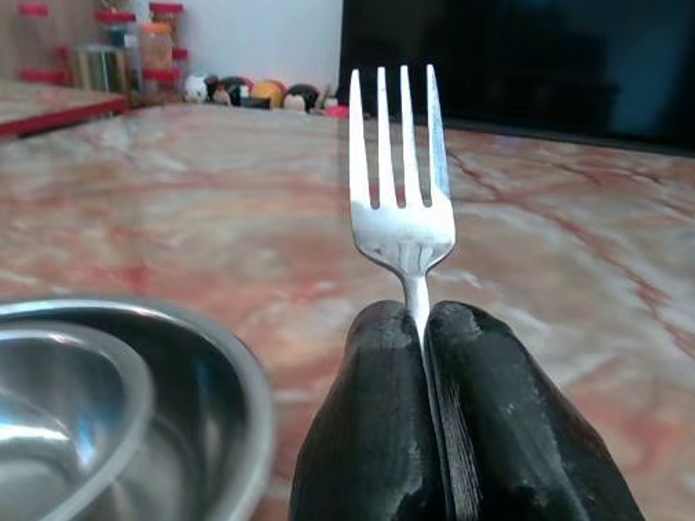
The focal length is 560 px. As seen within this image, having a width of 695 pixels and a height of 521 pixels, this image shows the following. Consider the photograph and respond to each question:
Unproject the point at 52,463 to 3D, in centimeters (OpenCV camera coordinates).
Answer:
(-10.9, 7.5, 20.6)

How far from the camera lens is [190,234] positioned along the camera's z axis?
0.442m

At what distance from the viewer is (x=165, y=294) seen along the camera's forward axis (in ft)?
1.152

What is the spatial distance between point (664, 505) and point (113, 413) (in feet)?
0.704

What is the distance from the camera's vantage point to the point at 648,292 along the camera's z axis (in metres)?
0.386

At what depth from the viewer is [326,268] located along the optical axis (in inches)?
15.53

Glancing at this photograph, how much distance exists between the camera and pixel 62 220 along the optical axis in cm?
46.0

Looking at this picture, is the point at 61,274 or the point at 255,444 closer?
the point at 255,444

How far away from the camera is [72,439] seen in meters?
0.211

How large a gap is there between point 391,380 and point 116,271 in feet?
1.136

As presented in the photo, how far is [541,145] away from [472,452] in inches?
32.38

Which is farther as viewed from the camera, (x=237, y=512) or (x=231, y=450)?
(x=231, y=450)

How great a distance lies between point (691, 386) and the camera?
0.939 ft

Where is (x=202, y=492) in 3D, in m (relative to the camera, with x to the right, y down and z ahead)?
(-0.049, 0.080, 0.189)

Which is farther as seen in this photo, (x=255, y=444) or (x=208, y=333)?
(x=208, y=333)

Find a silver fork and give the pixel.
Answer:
(403, 205)

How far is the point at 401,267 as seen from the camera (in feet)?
0.395

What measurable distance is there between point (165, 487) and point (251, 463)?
0.056m
